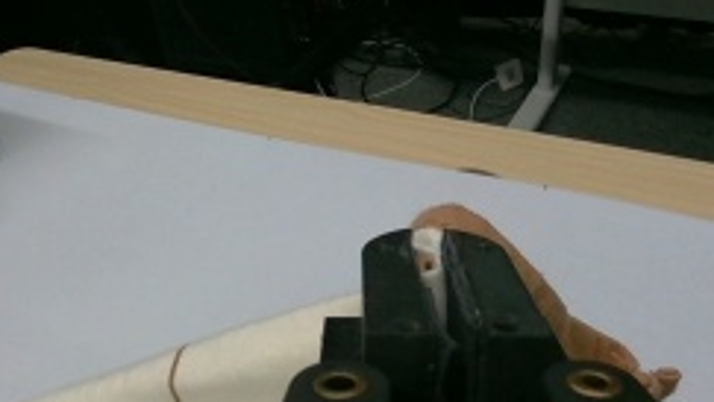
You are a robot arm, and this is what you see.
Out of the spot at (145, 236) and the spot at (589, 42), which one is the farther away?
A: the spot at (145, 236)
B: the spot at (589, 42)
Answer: B
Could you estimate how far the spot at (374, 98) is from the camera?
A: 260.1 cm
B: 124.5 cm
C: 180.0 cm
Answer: C
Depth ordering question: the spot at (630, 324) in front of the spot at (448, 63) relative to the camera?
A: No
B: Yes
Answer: B
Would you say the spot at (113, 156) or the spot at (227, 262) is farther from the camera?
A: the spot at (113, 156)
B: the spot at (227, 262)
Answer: A
